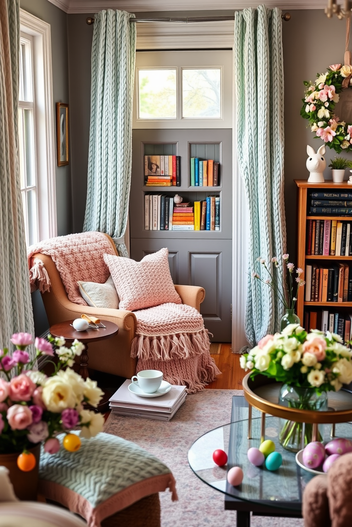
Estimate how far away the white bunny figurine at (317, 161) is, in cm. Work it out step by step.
Endpoints: (309, 145), (310, 183)
Actual size ≈ 25.4 cm
Apparent size = √((310 - 309)² + (183 - 145)²) = 38 px
Focal length ≈ 610 px
Depth = focal length × actual size / apparent size = 610 × 25.4 / 38 = 407.7 cm
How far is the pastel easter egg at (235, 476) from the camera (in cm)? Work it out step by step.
Endpoints: (235, 466), (235, 486)
Actual size ≈ 6.6 cm
Apparent size = 486 - 466 = 20 px
Depth = focal length × actual size / apparent size = 610 × 6.6 / 20 = 201.3 cm
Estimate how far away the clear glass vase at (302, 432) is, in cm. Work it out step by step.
Endpoints: (296, 387), (296, 452)
Actual size ≈ 23.3 cm
Apparent size = 452 - 387 = 65 px
Depth = focal length × actual size / apparent size = 610 × 23.3 / 65 = 218.7 cm
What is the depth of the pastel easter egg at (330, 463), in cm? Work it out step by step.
Endpoints: (337, 453), (323, 471)
Actual size ≈ 7.7 cm
Apparent size = √((337 - 323)² + (471 - 453)²) = 23 px
Depth = focal length × actual size / apparent size = 610 × 7.7 / 23 = 204.2 cm
